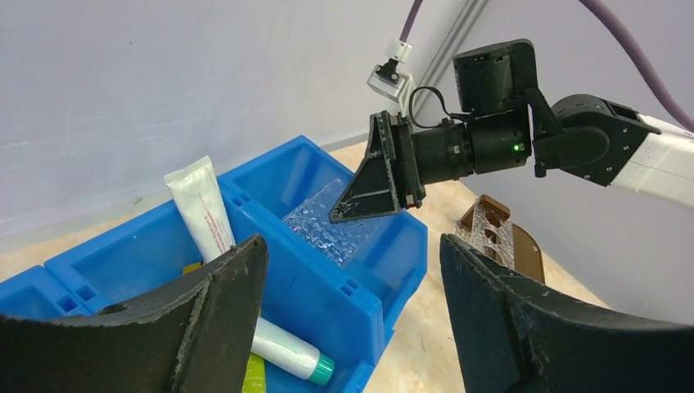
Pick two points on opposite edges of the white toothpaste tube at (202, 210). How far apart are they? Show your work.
Real span: about 3.8 cm
Opposite edges: (183, 219), (222, 202)
Span in the image = sqrt((222 - 183)^2 + (219 - 202)^2) = 43 px
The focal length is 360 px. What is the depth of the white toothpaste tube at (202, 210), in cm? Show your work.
Distance from the camera = focal length * real span / span in the image = 360 * 3.8 / 43 = 31.8 cm
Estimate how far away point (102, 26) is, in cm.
30.3
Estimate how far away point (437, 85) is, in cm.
84.7
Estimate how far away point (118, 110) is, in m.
0.363
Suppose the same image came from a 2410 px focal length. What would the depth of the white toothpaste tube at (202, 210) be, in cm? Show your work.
Distance from the camera = focal length * real span / span in the image = 2410 * 3.8 / 43 = 213.0 cm
